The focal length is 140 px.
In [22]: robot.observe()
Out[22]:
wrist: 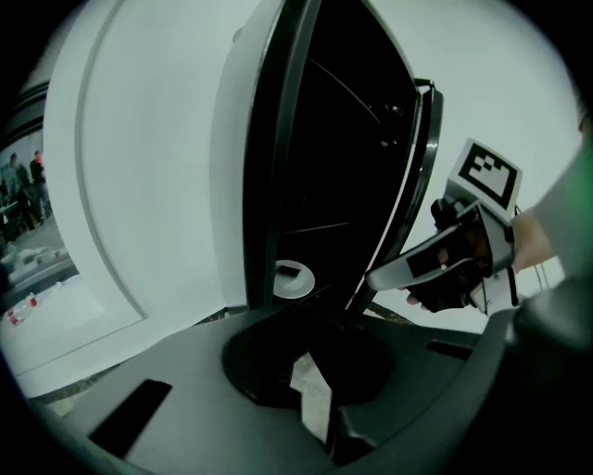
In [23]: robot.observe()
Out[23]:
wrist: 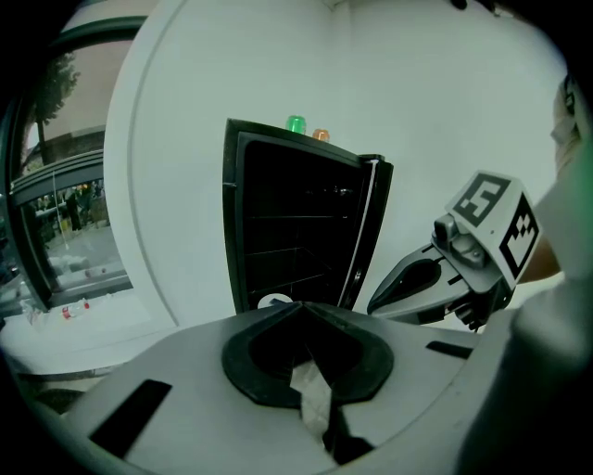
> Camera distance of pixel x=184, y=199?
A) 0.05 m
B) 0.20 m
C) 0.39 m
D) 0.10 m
C) 0.39 m
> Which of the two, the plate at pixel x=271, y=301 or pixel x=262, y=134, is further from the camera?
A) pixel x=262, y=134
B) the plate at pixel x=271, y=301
B) the plate at pixel x=271, y=301
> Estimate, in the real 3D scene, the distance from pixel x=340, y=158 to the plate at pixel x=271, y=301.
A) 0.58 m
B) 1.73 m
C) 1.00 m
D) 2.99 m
A) 0.58 m
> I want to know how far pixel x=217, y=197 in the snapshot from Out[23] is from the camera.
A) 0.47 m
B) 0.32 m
A) 0.47 m
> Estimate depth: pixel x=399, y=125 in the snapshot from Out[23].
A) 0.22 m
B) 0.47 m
B) 0.47 m
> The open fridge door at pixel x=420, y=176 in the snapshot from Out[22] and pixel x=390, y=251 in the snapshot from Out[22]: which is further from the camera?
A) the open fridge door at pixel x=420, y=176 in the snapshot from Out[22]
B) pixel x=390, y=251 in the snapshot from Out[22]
B) pixel x=390, y=251 in the snapshot from Out[22]
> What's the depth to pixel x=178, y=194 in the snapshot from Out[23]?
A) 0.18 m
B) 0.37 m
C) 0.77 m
B) 0.37 m
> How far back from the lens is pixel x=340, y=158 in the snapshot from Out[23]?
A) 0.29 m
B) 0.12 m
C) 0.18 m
A) 0.29 m
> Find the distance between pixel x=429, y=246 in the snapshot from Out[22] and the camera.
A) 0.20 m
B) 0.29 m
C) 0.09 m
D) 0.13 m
C) 0.09 m
